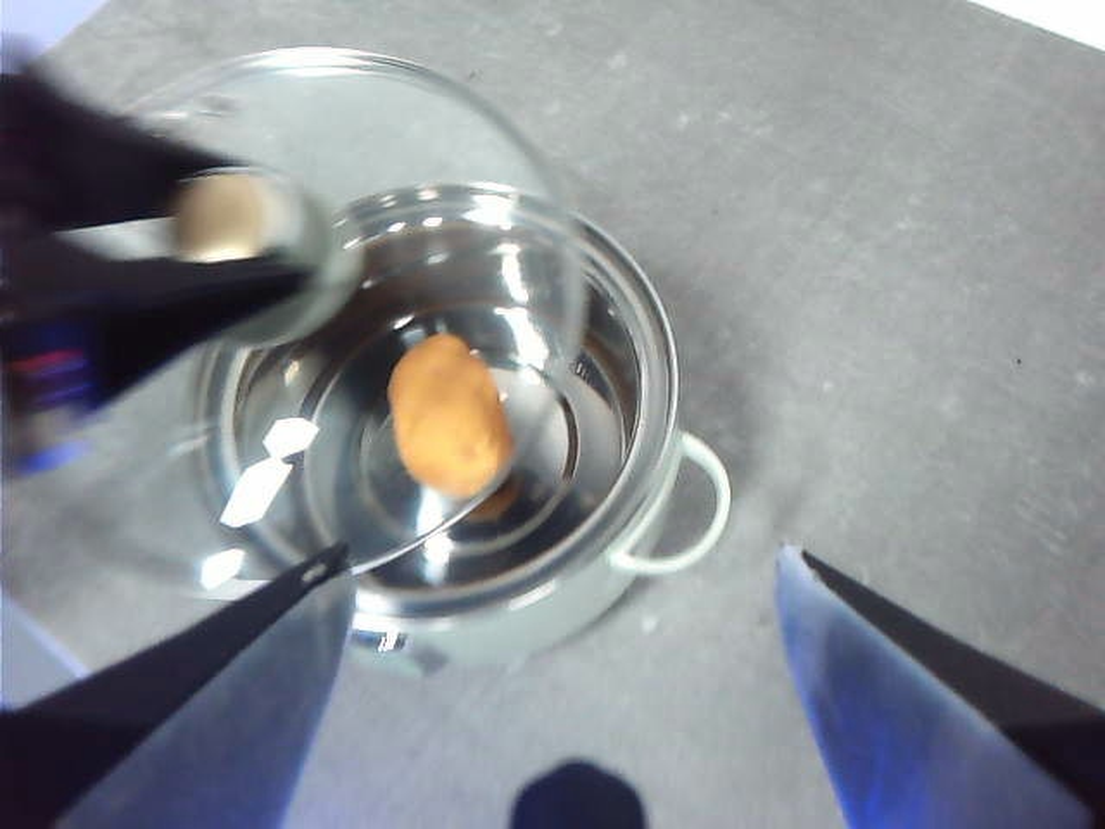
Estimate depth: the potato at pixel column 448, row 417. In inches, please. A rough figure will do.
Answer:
16 inches
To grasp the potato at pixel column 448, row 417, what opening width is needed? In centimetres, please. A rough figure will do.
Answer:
6 centimetres
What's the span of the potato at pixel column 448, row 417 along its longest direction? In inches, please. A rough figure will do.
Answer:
4 inches
